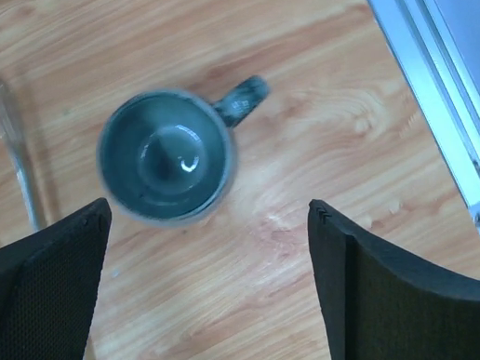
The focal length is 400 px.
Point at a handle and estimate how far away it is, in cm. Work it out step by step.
Pixel: (247, 95)
Endpoints: (221, 117), (265, 82)
Apparent size = √((265 − 221)² + (117 − 82)²) = 56 px
Actual size ≈ 3.8 cm
Distance = focal length × actual size ÷ apparent size = 400 × 3.8 ÷ 56 = 27.1 cm
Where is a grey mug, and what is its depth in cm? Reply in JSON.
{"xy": [167, 156], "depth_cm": 32.1}
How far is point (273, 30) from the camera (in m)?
0.336
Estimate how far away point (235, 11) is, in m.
0.334
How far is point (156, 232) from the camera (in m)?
0.323
